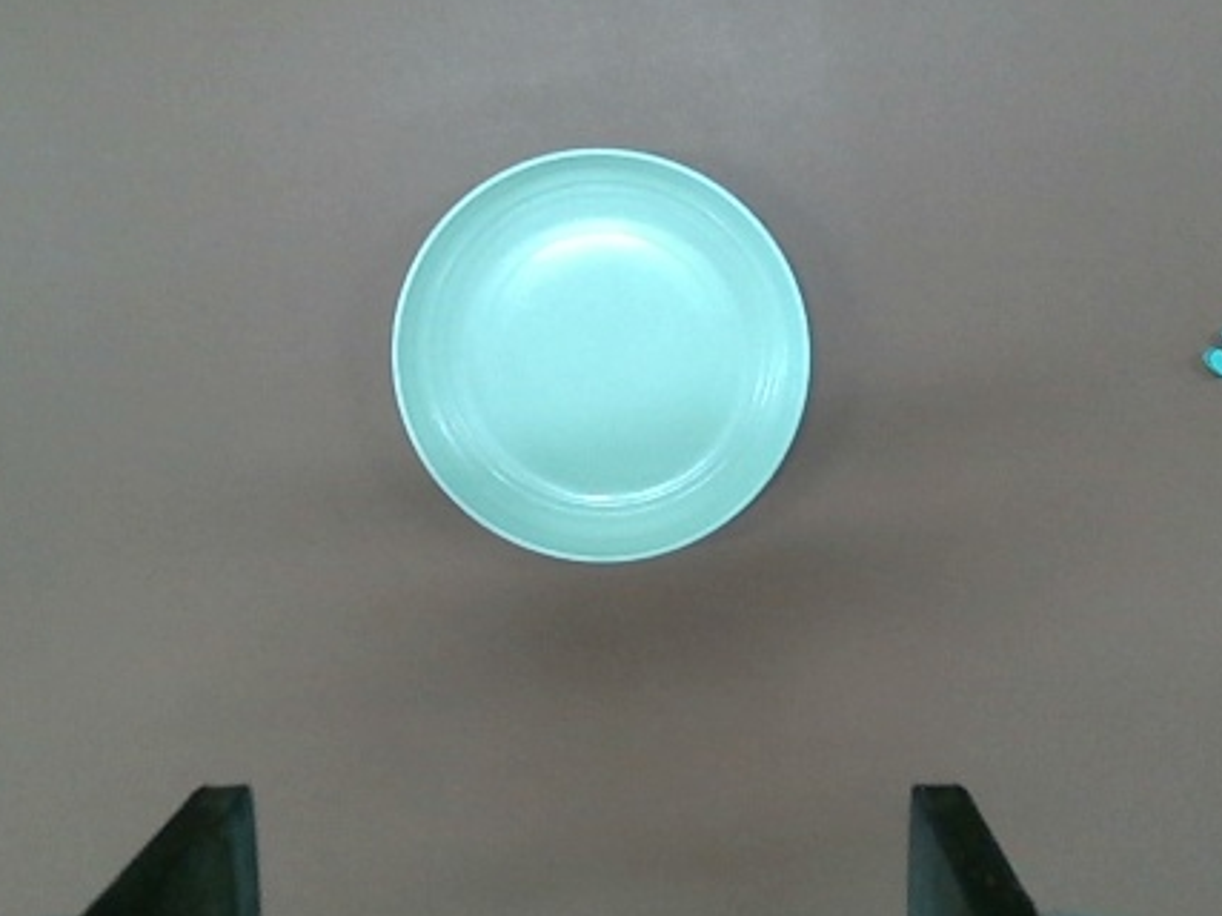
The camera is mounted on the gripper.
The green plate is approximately twenty centimetres in width.
